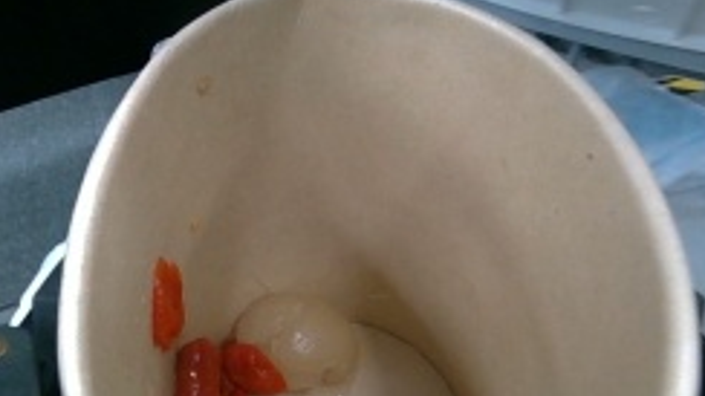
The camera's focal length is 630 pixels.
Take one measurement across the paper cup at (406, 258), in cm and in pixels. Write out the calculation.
Actual span ≈ 7.0 cm
Endpoints: (71, 256), (683, 260)
Span in the image = √((683 - 71)² + (260 - 256)²) = 612 px
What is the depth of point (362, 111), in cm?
12.2
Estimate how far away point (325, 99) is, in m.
0.120
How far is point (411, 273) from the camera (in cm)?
15.8
